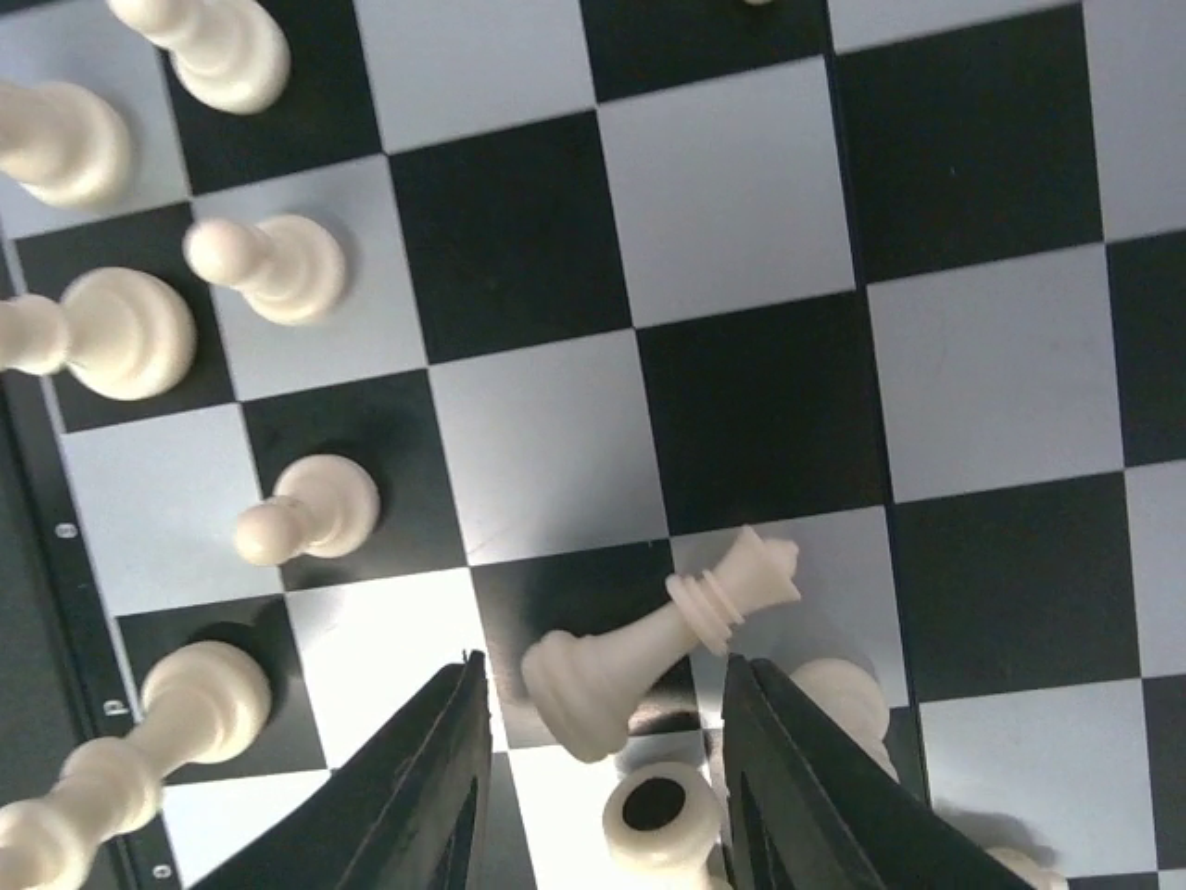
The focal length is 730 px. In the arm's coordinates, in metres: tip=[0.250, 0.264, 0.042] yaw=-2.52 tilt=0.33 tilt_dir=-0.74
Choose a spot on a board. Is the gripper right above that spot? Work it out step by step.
Board: pixel (805, 269)
Spot straight below the gripper: (610, 673)
Offset right in the image ≈ 0.027 m
Offset up in the image ≈ 0.057 m
Image right, in the arm's axes = (cos(yaw), sin(yaw)) = (cos(-2.52), sin(-2.52)) = (-0.813, -0.582)
Image up, in the arm's axes = (-sin(yaw), cos(yaw)) = (0.582, -0.813)
Move = offset right * image right + offset up * image up = 0.027 * (-0.813, -0.582) + 0.057 * (0.582, -0.813) = (0.011, -0.062) m
Target = tip + move = (0.250, 0.264) + (0.011, -0.062) = (0.261, 0.202) m
Distance to move = sqrt(0.011^2 + (-0.062)^2) = 0.063 m
Lined up (within 0.02 m)? 0.063 >= 0.02, so no
